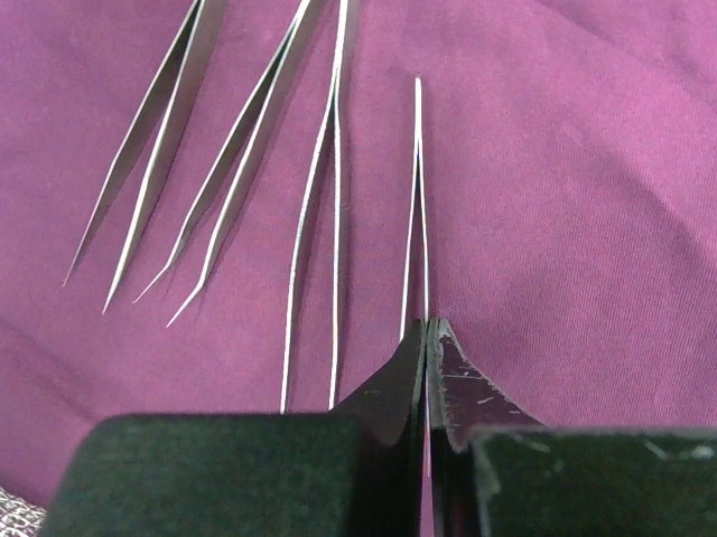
Which side of the fingers is the cloth at (660, 134) on, and how far over? The arm's lateral step to align the jaws with the cloth at (660, 134) is 2.4 in to the right.
I need the approach-axis distance from the fingertips to the cloth at (660, 134). Projected onto the approach axis, the distance from the fingertips to the cloth at (660, 134) comes to 1.0 in.
